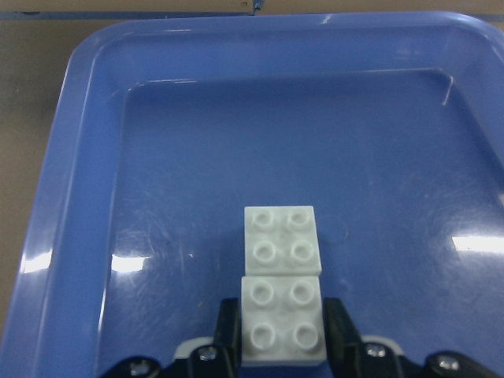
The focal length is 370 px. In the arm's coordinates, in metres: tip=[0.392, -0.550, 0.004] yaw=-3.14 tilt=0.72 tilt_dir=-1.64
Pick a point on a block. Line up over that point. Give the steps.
Block: at (280, 232)
Going straight down, the gripper lands at: (280, 320)
Error right in the picture ≈ -0.001 m
Error up in the picture ≈ 0.032 m
Picture right, in the arm's axes = (cos(yaw), sin(yaw)) = (cos(-3.14), sin(-3.14)) = (-1.000, -0.002)
Picture up, in the arm's axes = (-sin(yaw), cos(yaw)) = (0.002, -1.000)
Move = error right · picture right + error up · picture up = -0.001 · (-1.000, -0.002) + 0.032 · (0.002, -1.000) = (0.001, -0.032) m
Target = tip + move = (0.392, -0.550) + (0.001, -0.032) = (0.393, -0.582) m
Distance to move = √(0.001² + (-0.032)²) = 0.032 m
Lined up already (within 0.02 m)? 0.032 ≥ 0.02, so no
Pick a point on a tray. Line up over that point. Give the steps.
Tray: at (365, 118)
Going straight down, the gripper lands at: (280, 320)
Error right in the picture ≈ 0.058 m
Error up in the picture ≈ 0.121 m
Picture right, in the arm's axes = (cos(yaw), sin(yaw)) = (cos(-3.14), sin(-3.14)) = (-1.000, -0.002)
Picture up, in the arm's axes = (-sin(yaw), cos(yaw)) = (0.002, -1.000)
Move = error right · picture right + error up · picture up = 0.058 · (-1.000, -0.002) + 0.121 · (0.002, -1.000) = (-0.058, -0.121) m
Target = tip + move = (0.392, -0.550) + (-0.058, -0.121) = (0.334, -0.671) m
Distance to move = √((-0.058)² + (-0.121)²) = 0.134 m
Lined up already (within 0.02 m)? 0.134 ≥ 0.02, so no
